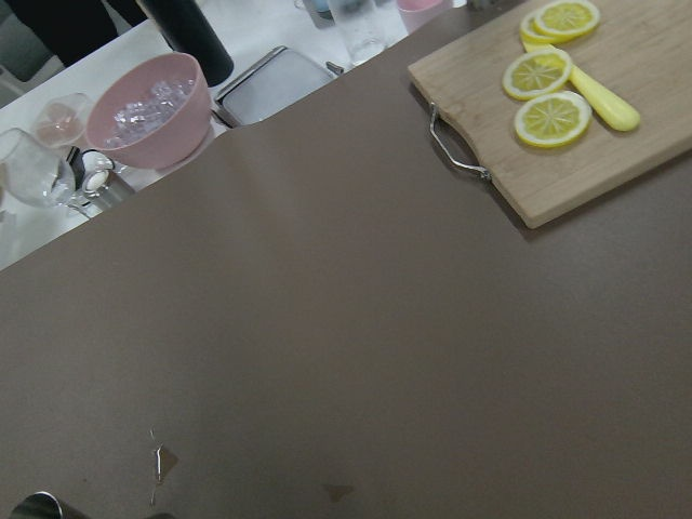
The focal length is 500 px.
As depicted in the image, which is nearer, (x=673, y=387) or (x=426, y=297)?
(x=673, y=387)

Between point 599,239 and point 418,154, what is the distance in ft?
0.594

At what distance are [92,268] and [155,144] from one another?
0.211m

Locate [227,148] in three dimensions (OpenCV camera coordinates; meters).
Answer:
(-0.138, -0.132, 0.583)

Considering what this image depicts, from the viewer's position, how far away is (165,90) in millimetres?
785

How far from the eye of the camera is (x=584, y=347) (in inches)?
13.50

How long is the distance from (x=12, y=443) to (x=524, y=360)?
0.476m

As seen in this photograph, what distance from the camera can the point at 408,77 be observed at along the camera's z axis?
54.1cm

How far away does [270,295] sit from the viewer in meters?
0.460

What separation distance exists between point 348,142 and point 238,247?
0.157 m

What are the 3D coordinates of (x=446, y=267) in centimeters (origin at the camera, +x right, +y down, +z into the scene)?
(8.1, 0.4, 41.0)

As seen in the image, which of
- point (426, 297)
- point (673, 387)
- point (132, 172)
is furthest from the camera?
point (132, 172)

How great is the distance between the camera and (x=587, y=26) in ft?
1.494

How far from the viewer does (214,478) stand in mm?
390

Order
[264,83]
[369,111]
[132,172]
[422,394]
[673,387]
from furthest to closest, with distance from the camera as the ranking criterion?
[132,172] > [264,83] > [369,111] > [422,394] > [673,387]

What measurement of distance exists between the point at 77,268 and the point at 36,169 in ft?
0.469

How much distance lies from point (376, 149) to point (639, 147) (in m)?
0.229

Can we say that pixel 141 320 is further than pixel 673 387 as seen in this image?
Yes

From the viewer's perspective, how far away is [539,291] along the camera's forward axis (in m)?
0.373

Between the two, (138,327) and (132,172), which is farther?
(132,172)

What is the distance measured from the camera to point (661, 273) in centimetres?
34.9

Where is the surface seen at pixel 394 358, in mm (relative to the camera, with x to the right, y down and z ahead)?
(37, 74, 387)

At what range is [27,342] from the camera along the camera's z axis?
0.546m
